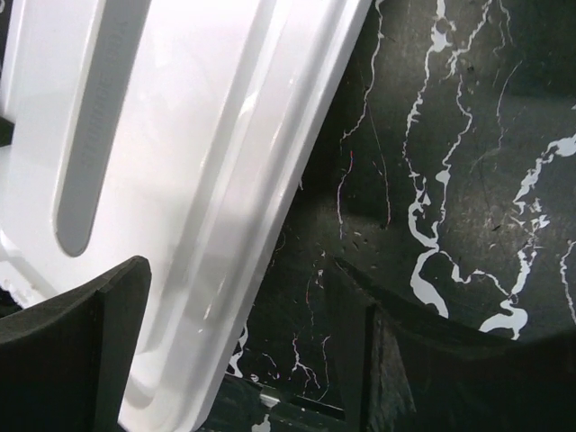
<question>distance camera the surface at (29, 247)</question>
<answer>Somewhere near 22.0 centimeters.</answer>
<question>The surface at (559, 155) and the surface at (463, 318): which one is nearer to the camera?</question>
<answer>Going with the surface at (559, 155).</answer>
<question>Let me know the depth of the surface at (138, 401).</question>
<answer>It's roughly 17.3 centimeters from the lens.</answer>
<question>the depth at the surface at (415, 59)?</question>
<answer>It's roughly 20.8 centimeters from the lens.</answer>
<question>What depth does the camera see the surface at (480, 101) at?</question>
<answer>Looks like 20.6 centimeters.</answer>
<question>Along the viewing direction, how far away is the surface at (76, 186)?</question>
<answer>Depth: 19.8 centimeters.</answer>
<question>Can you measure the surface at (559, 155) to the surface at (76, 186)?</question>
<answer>24.6 centimeters</answer>
